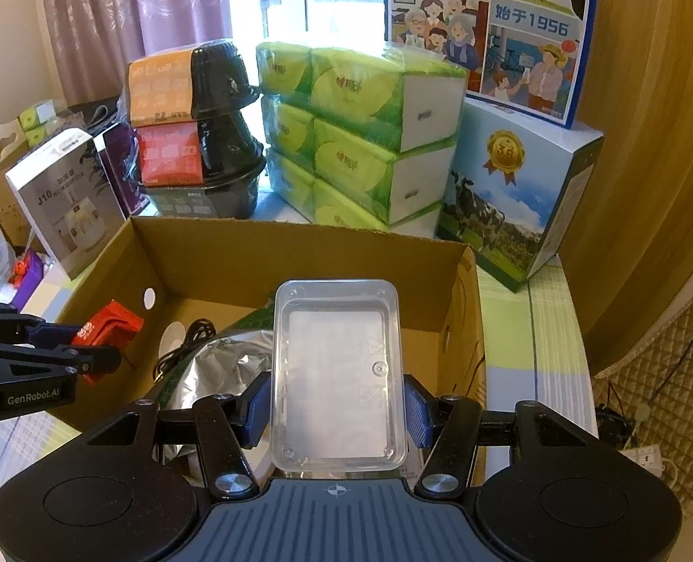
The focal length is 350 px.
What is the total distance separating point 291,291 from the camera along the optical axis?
0.143m

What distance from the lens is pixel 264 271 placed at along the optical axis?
34.4 cm

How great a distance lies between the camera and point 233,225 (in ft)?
0.999

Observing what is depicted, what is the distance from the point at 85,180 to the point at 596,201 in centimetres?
79.2

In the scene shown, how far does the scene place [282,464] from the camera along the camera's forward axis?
0.111 m

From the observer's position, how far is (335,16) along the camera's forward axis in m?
1.193

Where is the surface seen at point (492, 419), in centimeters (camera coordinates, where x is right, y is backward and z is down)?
(4.1, -8.7, 3.8)

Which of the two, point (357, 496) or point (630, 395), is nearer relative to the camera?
point (357, 496)

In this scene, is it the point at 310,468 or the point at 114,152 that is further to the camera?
the point at 114,152

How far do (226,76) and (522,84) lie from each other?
1.095 feet

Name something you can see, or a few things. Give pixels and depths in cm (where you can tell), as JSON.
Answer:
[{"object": "blue milk carton box", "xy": [516, 193], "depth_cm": 34.3}, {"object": "clear plastic container", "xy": [337, 376]}]

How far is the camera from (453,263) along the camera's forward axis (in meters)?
0.293

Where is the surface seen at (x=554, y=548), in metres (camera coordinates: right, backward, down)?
(0.032, -0.034, 0.039)

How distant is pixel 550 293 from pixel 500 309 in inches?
3.56

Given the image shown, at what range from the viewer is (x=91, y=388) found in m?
0.265

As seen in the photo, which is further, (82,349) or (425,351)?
(425,351)

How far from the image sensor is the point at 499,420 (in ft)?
0.281

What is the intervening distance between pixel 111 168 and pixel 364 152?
392 mm
